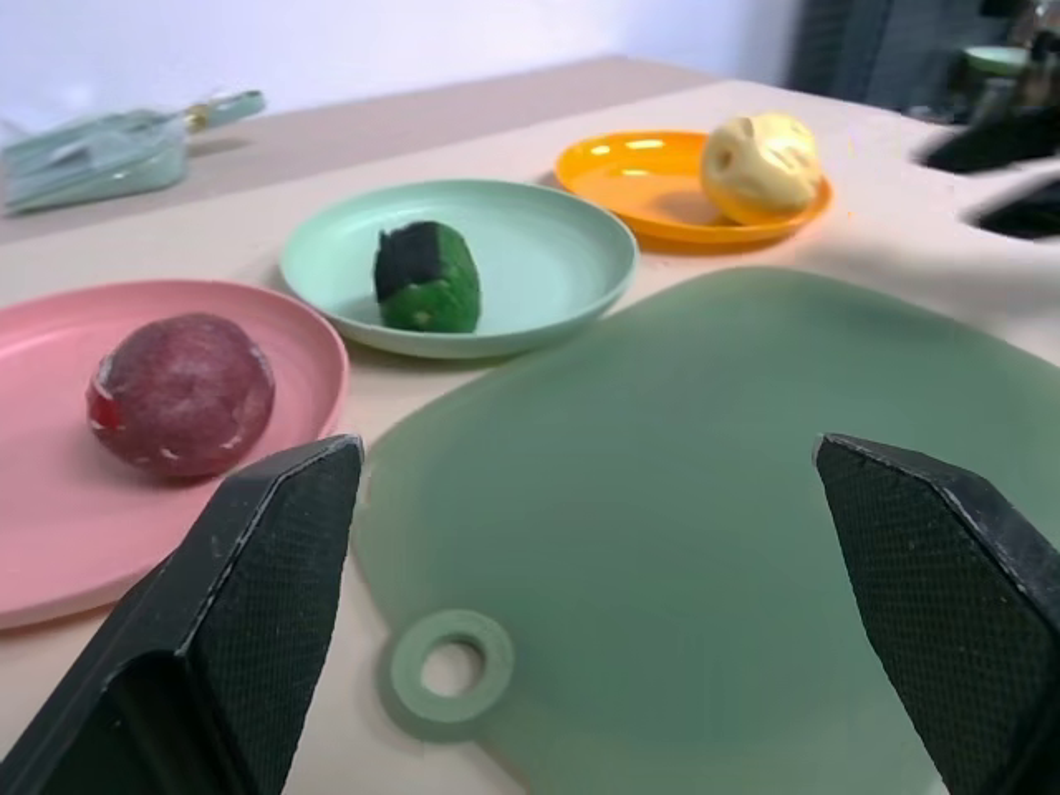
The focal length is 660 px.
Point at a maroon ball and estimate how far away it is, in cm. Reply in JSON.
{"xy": [183, 398], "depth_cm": 22.0}
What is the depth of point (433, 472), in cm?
24.6
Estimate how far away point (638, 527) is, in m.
0.227
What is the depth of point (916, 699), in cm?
7.7
